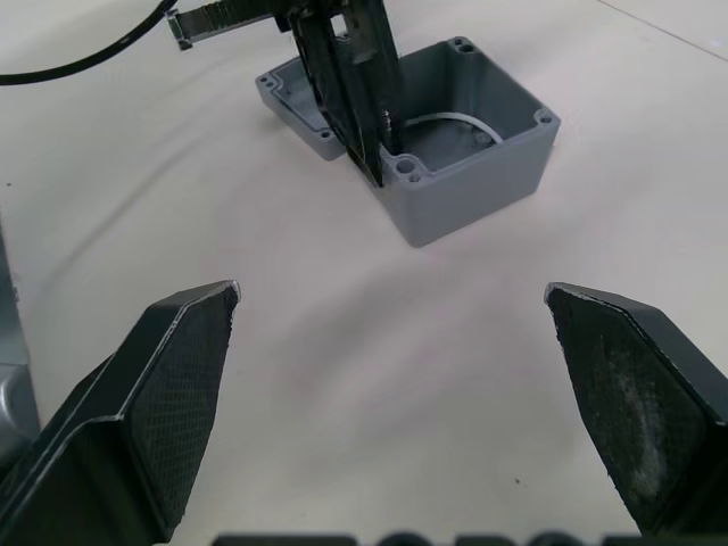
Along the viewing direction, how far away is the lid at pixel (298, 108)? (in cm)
I'd estimate 25.2 cm.
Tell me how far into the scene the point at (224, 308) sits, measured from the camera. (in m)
Estimated at 0.097 m.
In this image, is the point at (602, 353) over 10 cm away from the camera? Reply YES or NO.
NO
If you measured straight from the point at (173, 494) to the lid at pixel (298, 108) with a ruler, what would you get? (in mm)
Best guess: 223 mm.
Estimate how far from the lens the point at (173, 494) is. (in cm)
About 6.9 cm.
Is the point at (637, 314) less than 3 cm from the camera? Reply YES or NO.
NO
